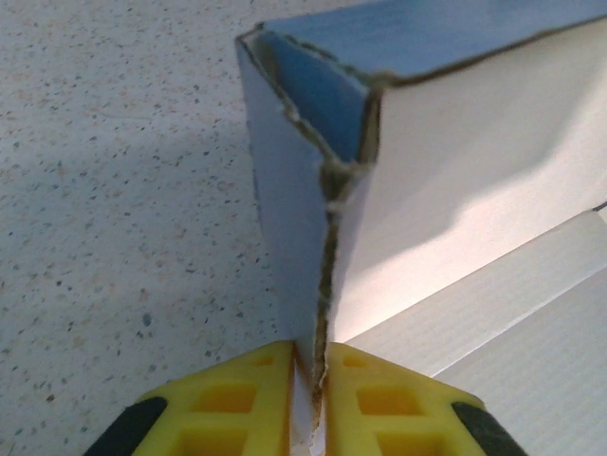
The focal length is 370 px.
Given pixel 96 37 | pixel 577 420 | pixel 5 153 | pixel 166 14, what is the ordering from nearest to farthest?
pixel 577 420 → pixel 5 153 → pixel 96 37 → pixel 166 14

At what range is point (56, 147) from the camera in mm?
190

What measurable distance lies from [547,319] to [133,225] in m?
0.205

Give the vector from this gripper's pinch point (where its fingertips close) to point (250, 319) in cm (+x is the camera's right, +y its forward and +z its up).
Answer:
(-2.4, 6.4, -0.5)

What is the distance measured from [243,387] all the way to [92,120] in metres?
0.190

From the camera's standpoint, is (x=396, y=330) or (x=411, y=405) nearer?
(x=411, y=405)

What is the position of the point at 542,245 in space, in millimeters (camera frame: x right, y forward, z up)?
(132, 202, -10)

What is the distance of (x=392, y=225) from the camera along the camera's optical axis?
108 millimetres

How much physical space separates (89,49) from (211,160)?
0.388 feet

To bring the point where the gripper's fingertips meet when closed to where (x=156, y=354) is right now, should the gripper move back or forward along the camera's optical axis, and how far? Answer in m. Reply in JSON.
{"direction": "forward", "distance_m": 0.053}

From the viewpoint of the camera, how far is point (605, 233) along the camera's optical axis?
0.209 metres

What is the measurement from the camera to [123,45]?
0.235 meters

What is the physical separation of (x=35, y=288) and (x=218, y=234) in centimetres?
7.9

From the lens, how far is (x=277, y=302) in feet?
0.532

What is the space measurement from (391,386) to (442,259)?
9.2 centimetres

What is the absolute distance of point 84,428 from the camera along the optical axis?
131 millimetres

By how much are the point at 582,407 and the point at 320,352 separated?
0.153 m

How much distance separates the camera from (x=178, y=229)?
0.573ft

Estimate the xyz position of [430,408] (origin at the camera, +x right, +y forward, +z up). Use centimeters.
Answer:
(2.1, 6.2, -3.0)

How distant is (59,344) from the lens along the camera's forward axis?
0.471 feet

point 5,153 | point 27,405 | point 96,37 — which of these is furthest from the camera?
point 96,37

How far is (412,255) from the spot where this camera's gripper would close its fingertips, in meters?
0.059

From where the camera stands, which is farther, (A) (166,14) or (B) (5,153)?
(A) (166,14)

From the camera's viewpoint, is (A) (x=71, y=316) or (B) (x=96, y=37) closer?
(A) (x=71, y=316)

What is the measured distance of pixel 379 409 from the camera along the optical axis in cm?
7.1

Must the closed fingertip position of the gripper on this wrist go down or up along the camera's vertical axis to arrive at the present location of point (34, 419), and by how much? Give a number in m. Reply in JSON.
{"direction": "down", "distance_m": 0.034}

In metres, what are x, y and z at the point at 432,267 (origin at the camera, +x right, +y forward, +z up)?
(0.053, 0.151, -0.016)
